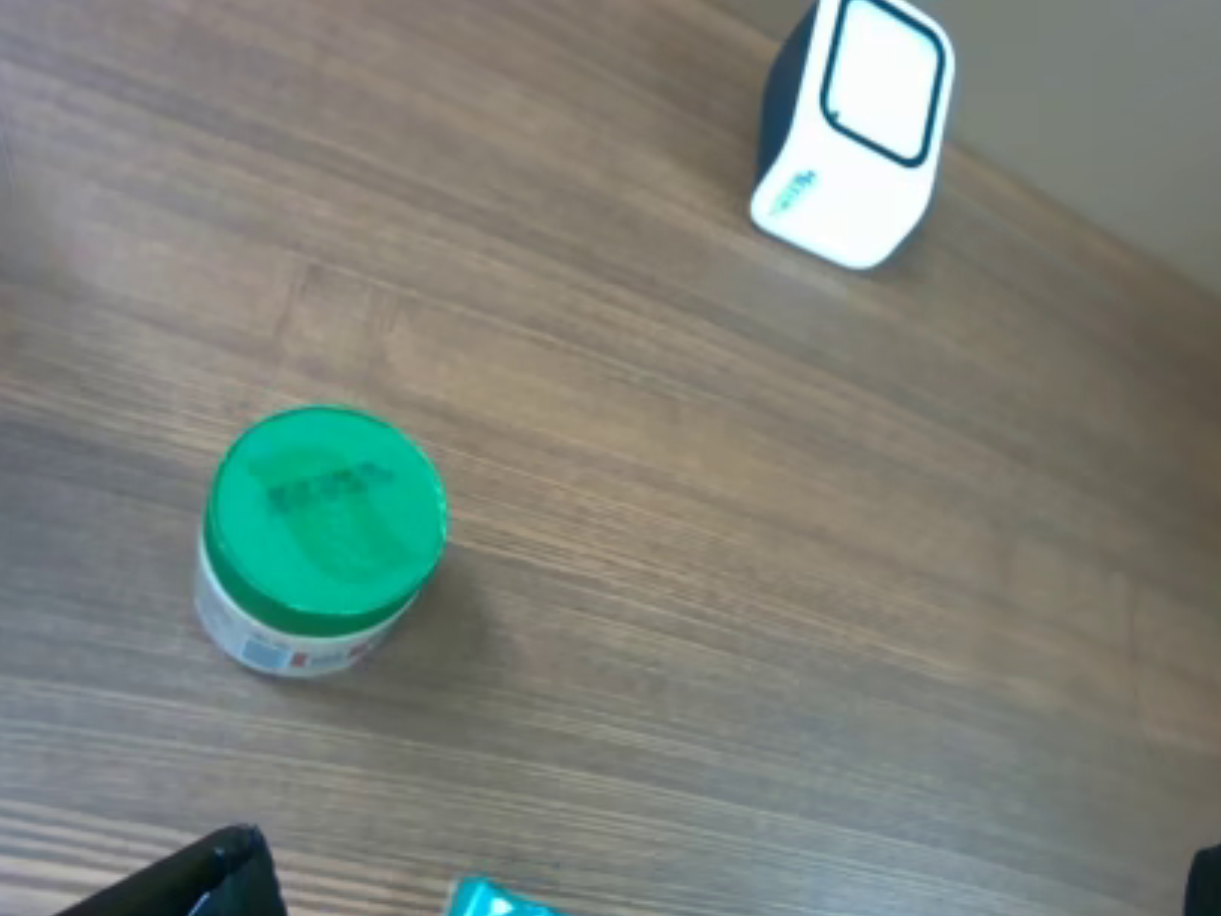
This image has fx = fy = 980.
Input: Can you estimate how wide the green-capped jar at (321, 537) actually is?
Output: ~6.3 cm
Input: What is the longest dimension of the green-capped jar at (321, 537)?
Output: ~9.2 cm
